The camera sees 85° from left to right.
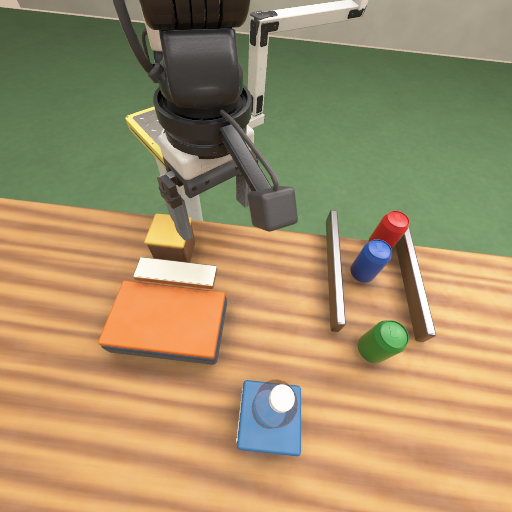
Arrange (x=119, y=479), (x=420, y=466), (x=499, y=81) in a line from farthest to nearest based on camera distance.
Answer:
(x=499, y=81) > (x=420, y=466) > (x=119, y=479)

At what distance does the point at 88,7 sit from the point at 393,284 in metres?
4.750

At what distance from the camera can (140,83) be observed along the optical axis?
8.748ft

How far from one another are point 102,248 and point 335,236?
2.043 feet

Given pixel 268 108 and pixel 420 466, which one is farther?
pixel 268 108

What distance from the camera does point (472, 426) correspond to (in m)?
0.565

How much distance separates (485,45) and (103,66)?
4344mm

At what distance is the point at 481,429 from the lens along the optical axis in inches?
22.17

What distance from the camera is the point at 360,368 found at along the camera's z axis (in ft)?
2.014

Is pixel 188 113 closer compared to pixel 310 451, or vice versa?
pixel 188 113

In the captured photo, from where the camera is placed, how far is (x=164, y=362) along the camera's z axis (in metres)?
0.598

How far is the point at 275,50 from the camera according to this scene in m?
3.216

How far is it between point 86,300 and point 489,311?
39.36 inches

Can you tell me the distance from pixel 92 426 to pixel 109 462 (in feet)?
0.238

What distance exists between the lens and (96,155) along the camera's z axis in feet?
6.843

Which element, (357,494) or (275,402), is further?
(357,494)

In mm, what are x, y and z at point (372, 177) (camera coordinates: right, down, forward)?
(891, -601, 2126)

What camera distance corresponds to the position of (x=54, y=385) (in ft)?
1.847

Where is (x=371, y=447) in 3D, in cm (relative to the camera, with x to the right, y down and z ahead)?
(22.3, 37.0, 53.6)

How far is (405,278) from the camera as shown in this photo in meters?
0.725

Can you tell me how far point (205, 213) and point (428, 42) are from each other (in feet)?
11.960

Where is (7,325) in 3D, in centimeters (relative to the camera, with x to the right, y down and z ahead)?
(-55.6, 15.5, 62.1)

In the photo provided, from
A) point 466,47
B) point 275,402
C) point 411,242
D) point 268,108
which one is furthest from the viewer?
point 466,47
